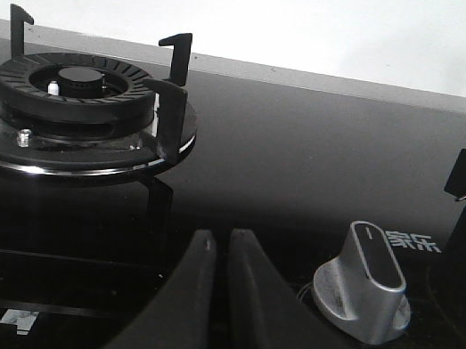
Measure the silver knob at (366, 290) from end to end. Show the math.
True size: about 3.8 cm
Edges: (339, 329), (394, 254)
Size in the image = sqrt((394 - 339)^2 + (329 - 254)^2) = 93 px
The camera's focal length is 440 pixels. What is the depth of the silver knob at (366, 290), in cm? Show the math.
Depth = focal length * true size / size in the image = 440 * 3.8 / 93 = 18.0 cm
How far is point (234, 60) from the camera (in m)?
0.582
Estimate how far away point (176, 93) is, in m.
0.255
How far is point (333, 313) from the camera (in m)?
0.181
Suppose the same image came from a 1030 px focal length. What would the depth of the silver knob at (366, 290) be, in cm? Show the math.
Depth = focal length * true size / size in the image = 1030 * 3.8 / 93 = 42.1 cm
